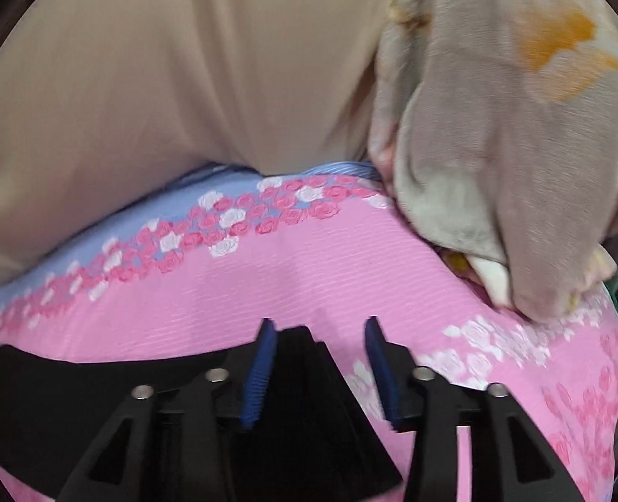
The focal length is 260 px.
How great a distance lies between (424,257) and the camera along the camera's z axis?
240 mm

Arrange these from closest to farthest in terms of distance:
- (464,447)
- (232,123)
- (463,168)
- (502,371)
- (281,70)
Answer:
(464,447), (502,371), (463,168), (281,70), (232,123)

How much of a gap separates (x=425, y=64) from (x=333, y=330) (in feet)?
0.887

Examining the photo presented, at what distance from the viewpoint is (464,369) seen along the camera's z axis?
5.85 inches

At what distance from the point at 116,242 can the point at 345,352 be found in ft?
1.252

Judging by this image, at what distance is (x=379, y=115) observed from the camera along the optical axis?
0.270 metres

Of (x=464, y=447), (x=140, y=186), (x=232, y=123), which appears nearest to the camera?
(x=464, y=447)

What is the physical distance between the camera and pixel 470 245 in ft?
0.770

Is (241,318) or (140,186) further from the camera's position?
(140,186)

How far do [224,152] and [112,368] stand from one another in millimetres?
328

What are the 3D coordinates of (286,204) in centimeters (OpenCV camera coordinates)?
(-2.9, -5.9, 32.8)

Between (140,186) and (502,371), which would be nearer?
(502,371)

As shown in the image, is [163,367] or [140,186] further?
[140,186]

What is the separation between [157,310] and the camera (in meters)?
0.228

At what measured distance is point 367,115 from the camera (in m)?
0.334

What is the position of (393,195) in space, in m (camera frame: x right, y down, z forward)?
(0.110, -0.073, 0.321)

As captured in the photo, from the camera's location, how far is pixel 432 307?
19.6 centimetres

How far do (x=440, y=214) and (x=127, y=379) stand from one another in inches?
13.50

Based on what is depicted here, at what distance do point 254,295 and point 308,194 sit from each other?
0.539ft

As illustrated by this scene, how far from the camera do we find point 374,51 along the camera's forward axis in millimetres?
264

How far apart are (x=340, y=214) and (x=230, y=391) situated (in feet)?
0.830

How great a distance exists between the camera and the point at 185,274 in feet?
0.864

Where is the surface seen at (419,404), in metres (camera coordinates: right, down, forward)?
(0.034, 0.047, 0.064)
